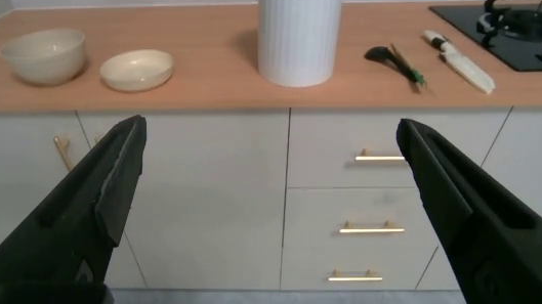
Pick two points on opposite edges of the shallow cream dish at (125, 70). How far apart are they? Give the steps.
True size: about 13.7 cm
Endpoints: (99, 70), (172, 70)
Size in the image = 172 - 99 = 73 px
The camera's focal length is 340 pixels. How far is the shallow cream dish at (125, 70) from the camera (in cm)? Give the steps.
Depth = focal length * true size / size in the image = 340 * 13.7 / 73 = 63.8 cm
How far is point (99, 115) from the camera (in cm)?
59.4
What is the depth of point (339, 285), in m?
0.948
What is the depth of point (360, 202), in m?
0.725
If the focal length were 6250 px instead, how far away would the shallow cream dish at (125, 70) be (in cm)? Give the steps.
Depth = focal length * true size / size in the image = 6250 * 13.7 / 73 = 1172.9 cm
